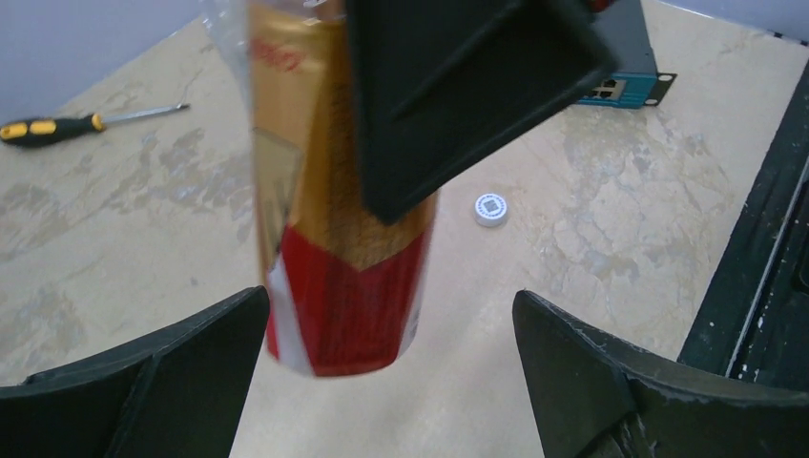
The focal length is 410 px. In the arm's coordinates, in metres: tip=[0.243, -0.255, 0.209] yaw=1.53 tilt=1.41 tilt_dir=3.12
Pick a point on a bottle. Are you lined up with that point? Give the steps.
Bottle: pixel (343, 261)
Where the gripper would land, going straight down: (389, 300)
Gap right in the picture ≈ -0.013 m
Gap up in the picture ≈ 0.005 m
Picture right, in the arm's axes = (cos(yaw), sin(yaw)) = (cos(1.53), sin(1.53)) = (0.041, 0.999)
Picture up, in the arm's axes = (-sin(yaw), cos(yaw)) = (-0.999, 0.041)
Move = gap right · picture right + gap up · picture up = -0.013 · (0.041, 0.999) + 0.005 · (-0.999, 0.041) = (-0.006, -0.013) m
Goal = tip + move = (0.243, -0.255) + (-0.006, -0.013) = (0.237, -0.268) m
Distance to move = √((-0.006)² + (-0.013)²) = 0.014 m
Lined up (within 0.02 m)? 0.014 < 0.02, so yes
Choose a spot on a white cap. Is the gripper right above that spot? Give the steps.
White cap: pixel (489, 205)
Where the gripper would land, going straight down: (389, 300)
Gap right in the picture ≈ 0.067 m
Gap up in the picture ≈ 0.169 m
Picture right, in the arm's axes = (cos(yaw), sin(yaw)) = (cos(1.53), sin(1.53)) = (0.041, 0.999)
Picture up, in the arm's axes = (-sin(yaw), cos(yaw)) = (-0.999, 0.041)
Move = gap right · picture right + gap up · picture up = 0.067 · (0.041, 0.999) + 0.169 · (-0.999, 0.041) = (-0.166, 0.074) m
Goal = tip + move = (0.243, -0.255) + (-0.166, 0.074) = (0.077, -0.181) m
Distance to move = √((-0.166)² + 0.074²) = 0.182 m
Lined up (within 0.02 m)? 0.182 ≥ 0.02, so no
